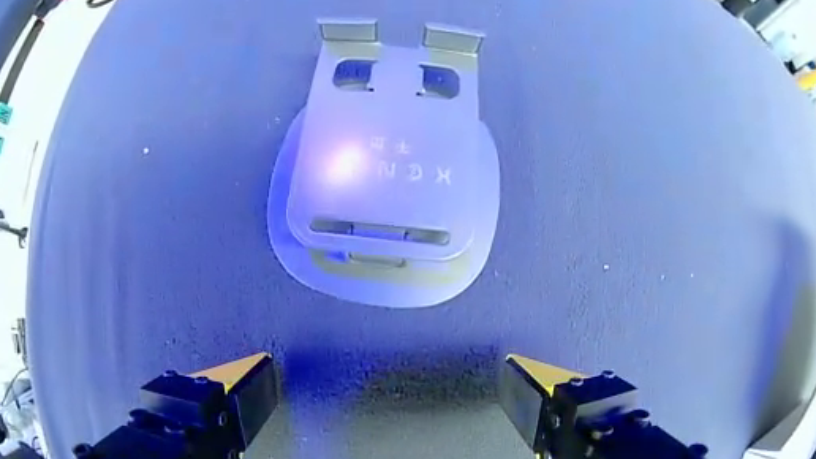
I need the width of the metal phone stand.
A gripper closing on the metal phone stand needs an opening of about 0.082 meters.
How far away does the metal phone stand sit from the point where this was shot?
The distance between the lens and the metal phone stand is 0.100 meters.
